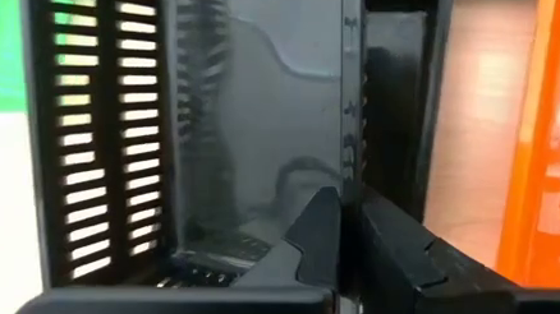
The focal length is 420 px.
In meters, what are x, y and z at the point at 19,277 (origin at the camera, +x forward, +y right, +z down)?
(0.294, -0.176, 0.081)

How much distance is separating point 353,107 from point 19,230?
292mm

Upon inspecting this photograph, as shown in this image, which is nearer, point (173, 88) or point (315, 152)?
point (315, 152)

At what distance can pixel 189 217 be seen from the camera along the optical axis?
0.177m

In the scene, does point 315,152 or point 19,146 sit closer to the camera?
point 315,152

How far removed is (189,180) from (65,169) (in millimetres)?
47

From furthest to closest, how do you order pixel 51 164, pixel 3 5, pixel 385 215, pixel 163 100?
pixel 3 5 > pixel 163 100 > pixel 51 164 > pixel 385 215

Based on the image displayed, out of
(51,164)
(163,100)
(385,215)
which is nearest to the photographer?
(385,215)

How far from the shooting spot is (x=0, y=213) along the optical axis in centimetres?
30.7

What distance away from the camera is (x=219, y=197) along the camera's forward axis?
170 mm

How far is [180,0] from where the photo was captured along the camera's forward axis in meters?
0.166

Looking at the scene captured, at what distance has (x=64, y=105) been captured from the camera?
0.470ft

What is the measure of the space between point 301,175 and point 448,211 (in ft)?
0.221

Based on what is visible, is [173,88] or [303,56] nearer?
[303,56]

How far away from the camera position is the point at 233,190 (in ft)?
0.551

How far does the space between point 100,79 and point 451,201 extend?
147mm

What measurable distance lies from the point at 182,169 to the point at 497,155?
0.428ft

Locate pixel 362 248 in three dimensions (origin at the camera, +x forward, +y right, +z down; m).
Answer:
(0.088, 0.017, 0.019)

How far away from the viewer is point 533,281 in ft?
0.512

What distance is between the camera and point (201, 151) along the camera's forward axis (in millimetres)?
171

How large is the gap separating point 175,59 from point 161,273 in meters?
0.087

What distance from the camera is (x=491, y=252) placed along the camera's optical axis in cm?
16.5

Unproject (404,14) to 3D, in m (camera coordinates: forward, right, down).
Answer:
(0.177, 0.055, -0.063)
